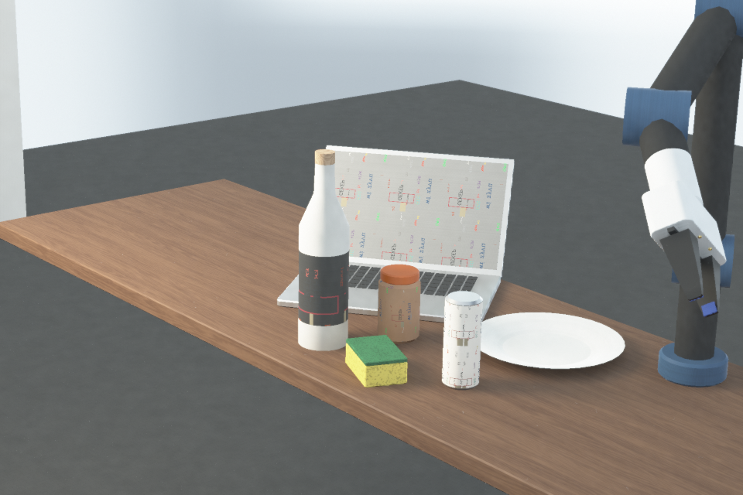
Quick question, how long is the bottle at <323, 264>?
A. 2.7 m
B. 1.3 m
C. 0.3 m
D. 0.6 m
C
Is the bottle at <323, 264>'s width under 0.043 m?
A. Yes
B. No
B
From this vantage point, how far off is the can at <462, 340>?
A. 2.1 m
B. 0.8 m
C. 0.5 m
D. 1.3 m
A
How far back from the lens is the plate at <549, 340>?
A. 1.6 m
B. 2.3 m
B
